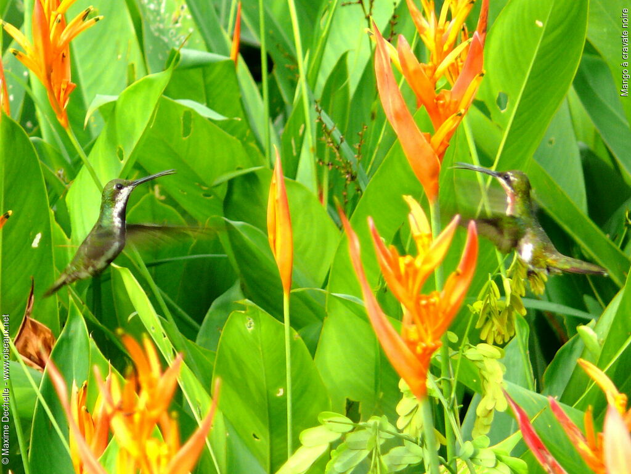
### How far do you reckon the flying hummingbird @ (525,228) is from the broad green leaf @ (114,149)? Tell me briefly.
Just about 32.4 centimeters.

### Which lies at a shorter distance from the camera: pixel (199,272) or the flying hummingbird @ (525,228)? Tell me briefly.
Going with the flying hummingbird @ (525,228).

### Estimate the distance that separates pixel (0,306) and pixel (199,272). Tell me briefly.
Somewhere around 16.5 centimeters.

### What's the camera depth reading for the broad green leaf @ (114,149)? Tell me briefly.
Depth: 88.9 centimeters.

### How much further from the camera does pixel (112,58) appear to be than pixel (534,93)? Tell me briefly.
My estimate is 24.5 centimeters.

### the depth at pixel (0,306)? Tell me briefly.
Roughly 81.6 centimeters from the viewpoint.

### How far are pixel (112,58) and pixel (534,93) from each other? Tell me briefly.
I'd say 43.3 centimeters.

